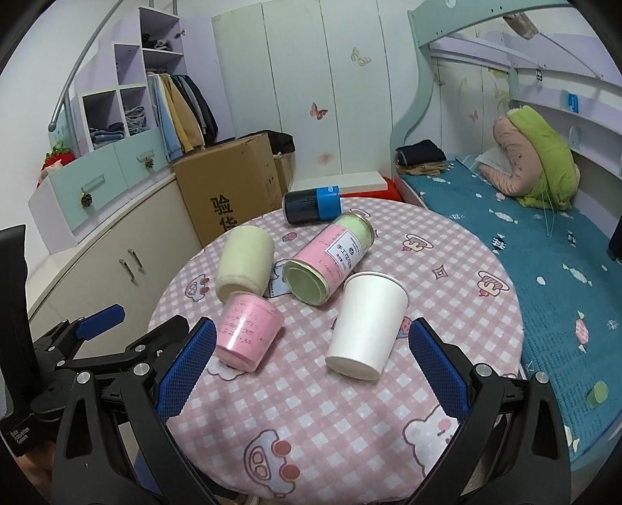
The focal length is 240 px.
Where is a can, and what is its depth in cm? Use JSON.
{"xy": [329, 264], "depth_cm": 27.5}
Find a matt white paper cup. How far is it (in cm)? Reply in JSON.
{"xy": [367, 324], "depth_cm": 19.8}
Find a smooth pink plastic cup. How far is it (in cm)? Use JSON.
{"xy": [249, 334], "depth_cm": 21.6}
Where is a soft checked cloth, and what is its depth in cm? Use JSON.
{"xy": [447, 303], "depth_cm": 25.8}
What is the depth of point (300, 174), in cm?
172.5
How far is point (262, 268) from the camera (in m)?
0.31
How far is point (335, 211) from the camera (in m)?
0.45
